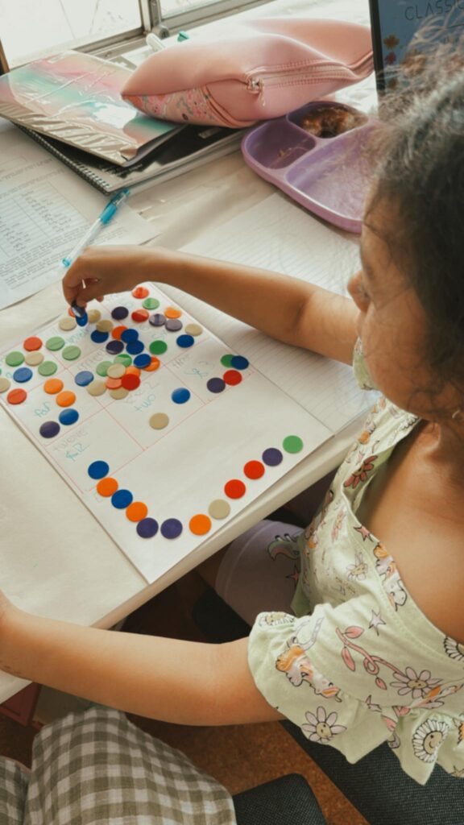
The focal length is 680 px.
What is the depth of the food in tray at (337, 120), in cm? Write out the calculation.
Opposite edges: (303, 129), (356, 109)
Real size ≈ 7.9 cm
Apparent size = sqrt((356 - 303)^2 + (129 - 109)^2) = 57 px
Depth = focal length * real size / apparent size = 680 * 7.9 / 57 = 94.2 cm
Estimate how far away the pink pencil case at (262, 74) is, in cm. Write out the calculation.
Opposite edges: (133, 105), (371, 33)
Real size ≈ 32.5 cm
Apparent size = sqrt((371 - 133)^2 + (105 - 33)^2) = 249 px
Depth = focal length * real size / apparent size = 680 * 32.5 / 249 = 88.8 cm
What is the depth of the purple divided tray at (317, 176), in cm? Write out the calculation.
Opposite edges: (241, 152), (375, 152)
Real size ≈ 17.6 cm
Apparent size = 375 - 241 = 134 px
Depth = focal length * real size / apparent size = 680 * 17.6 / 134 = 89.3 cm
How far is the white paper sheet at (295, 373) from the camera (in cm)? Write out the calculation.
Opposite edges: (177, 246), (367, 406)
Real size ≈ 29.1 cm
Apparent size = sqrt((367 - 177)^2 + (406 - 246)^2) = 248 px
Depth = focal length * real size / apparent size = 680 * 29.1 / 248 = 79.8 cm
